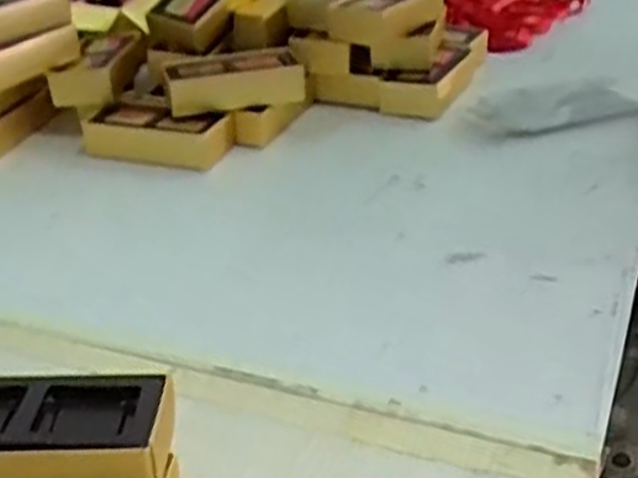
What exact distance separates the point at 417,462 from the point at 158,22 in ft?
1.646

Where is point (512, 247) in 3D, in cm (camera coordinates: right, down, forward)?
(12.8, 0.5, 62.0)

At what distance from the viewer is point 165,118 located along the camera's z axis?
76.3 cm

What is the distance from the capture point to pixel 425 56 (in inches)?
33.32

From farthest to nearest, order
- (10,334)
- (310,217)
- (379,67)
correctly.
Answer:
(379,67)
(310,217)
(10,334)

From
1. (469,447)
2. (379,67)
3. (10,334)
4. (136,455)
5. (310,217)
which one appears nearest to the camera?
(136,455)

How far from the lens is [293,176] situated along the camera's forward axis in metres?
0.742

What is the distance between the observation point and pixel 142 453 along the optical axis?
0.365 m

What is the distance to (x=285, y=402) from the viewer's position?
1.612 ft

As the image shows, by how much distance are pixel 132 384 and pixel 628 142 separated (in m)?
0.533

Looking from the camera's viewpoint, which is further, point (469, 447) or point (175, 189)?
point (175, 189)

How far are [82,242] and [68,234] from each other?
0.47 inches

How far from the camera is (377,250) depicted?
0.661m

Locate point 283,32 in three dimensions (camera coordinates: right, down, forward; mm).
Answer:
(-34, -192, 870)

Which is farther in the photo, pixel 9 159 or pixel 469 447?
pixel 9 159

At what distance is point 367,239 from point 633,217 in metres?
0.187

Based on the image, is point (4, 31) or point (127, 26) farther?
point (127, 26)

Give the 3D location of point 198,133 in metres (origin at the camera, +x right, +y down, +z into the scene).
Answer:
(-0.098, -0.085, 0.746)

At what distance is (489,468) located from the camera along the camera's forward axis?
1.471 ft

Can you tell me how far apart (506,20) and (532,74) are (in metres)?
0.143

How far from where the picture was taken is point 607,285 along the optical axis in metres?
0.586

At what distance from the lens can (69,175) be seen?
2.462ft

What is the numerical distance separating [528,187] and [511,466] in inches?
11.85
